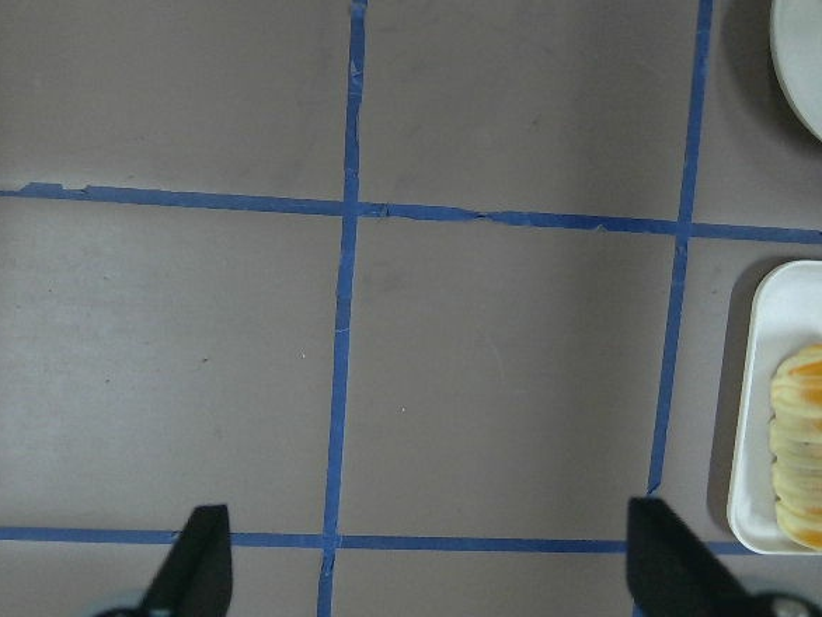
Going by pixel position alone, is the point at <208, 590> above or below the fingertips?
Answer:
Below.
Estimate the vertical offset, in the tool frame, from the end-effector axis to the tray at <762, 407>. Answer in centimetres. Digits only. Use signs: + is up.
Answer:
-6.6
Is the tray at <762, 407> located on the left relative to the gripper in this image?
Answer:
No.
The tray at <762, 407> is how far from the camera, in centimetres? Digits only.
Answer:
48.1
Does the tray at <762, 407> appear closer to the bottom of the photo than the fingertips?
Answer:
No.
